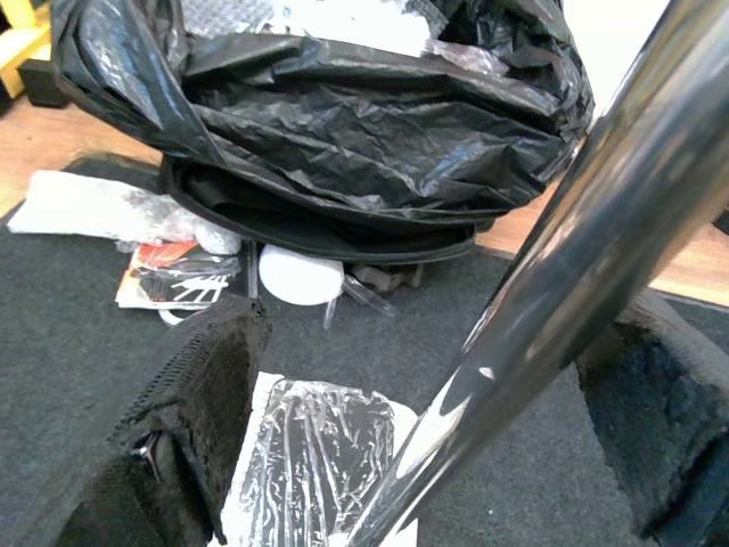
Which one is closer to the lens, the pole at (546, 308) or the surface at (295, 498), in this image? the pole at (546, 308)
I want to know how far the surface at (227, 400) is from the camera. 8.0 cm
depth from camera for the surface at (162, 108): 35.3 cm
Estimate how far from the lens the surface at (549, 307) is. 7.1 cm
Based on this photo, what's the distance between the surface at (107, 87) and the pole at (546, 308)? 39.7 cm
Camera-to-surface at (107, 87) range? 36.1 cm
